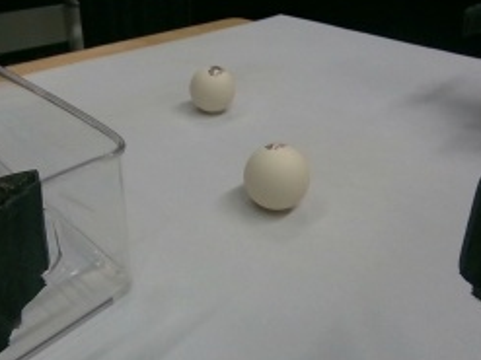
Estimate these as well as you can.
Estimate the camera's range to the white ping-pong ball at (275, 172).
I'd say 24.6 centimetres.
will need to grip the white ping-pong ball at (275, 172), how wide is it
Around 3.8 centimetres, I'd say.
